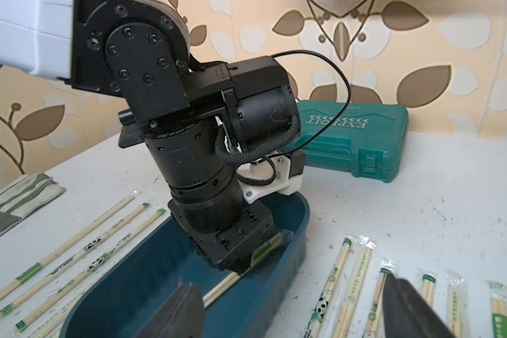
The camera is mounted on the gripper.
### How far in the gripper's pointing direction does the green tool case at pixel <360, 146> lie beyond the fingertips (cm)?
~35.7 cm

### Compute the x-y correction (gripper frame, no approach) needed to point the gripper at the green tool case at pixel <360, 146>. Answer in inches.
right: 4.6 in; down: 5.5 in

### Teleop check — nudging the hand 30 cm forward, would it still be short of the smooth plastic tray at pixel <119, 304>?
no

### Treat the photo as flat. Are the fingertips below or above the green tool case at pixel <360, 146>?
below

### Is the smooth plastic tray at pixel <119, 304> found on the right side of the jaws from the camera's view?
no

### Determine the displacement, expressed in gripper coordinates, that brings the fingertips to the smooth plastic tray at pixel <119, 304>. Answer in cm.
left: 18.2 cm; down: 20.4 cm; forward: 14.1 cm

